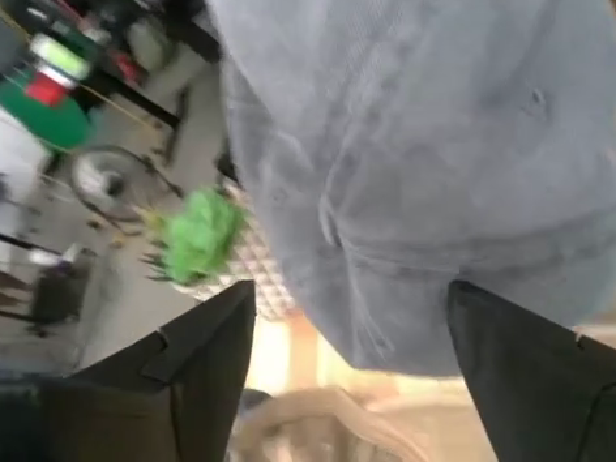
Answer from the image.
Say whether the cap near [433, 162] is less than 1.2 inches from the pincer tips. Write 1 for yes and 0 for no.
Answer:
0
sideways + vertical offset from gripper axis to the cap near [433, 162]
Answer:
0.8 inches right, 1.4 inches up
